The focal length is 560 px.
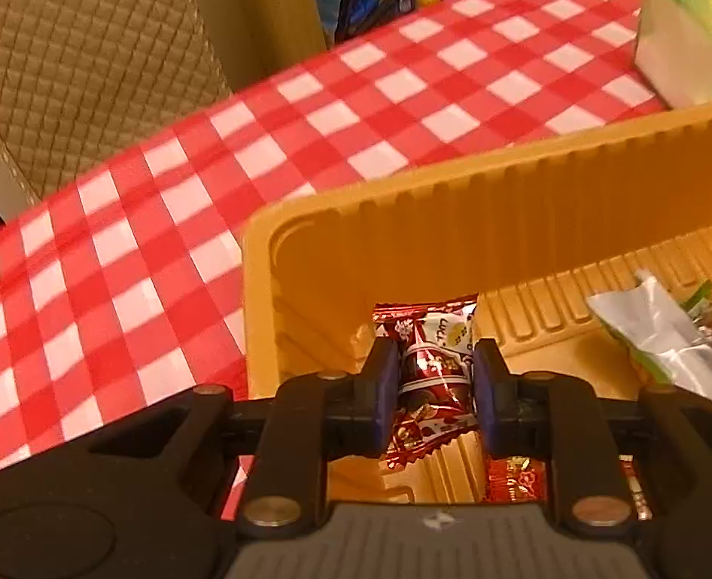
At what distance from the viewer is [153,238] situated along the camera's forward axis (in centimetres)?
32.8

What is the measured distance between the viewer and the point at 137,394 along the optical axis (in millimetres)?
268

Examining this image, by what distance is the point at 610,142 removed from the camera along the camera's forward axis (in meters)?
0.22

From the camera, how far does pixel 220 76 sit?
931 millimetres

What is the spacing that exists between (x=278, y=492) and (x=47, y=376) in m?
0.28

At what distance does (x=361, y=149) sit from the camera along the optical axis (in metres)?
0.34

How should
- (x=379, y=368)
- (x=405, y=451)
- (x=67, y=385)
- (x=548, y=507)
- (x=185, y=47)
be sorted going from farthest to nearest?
(x=185, y=47) > (x=67, y=385) > (x=405, y=451) > (x=379, y=368) > (x=548, y=507)

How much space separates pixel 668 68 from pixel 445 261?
0.20 meters

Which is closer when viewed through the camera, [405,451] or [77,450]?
[77,450]

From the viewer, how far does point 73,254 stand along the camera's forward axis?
0.33 m

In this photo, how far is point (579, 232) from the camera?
0.808ft

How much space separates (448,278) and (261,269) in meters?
0.09

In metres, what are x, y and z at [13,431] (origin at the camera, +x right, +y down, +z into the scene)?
(-0.196, 0.086, 0.269)

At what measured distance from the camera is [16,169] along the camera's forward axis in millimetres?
829

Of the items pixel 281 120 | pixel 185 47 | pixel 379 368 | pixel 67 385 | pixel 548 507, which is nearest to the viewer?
pixel 548 507

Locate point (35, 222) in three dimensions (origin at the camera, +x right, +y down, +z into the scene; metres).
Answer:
(-0.235, -0.040, 0.359)

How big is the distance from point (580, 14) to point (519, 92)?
0.12 metres

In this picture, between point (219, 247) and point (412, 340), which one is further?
point (219, 247)

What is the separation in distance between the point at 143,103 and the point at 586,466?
98.3cm

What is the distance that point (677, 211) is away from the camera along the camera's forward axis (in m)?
0.24

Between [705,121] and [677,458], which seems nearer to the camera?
[677,458]

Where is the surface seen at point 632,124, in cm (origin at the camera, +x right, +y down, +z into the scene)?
(12.2, -7.2, 22.0)

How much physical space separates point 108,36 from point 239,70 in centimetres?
43.6
